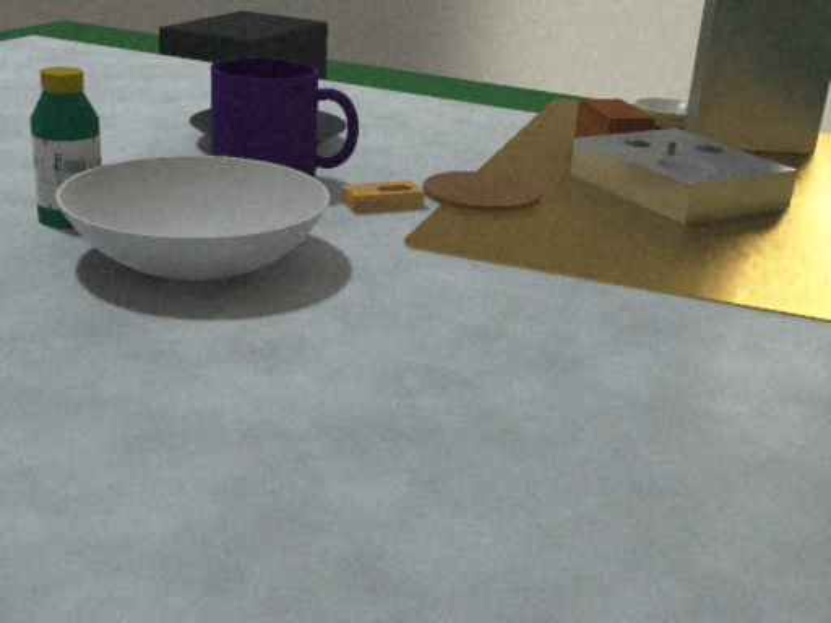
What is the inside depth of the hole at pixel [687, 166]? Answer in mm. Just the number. 5
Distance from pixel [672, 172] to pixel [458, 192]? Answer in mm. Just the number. 184
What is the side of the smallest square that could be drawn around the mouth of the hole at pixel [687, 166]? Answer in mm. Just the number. 52
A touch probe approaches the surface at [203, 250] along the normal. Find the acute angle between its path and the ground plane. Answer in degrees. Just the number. 30
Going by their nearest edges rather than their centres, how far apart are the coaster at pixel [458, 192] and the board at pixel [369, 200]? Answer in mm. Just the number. 15
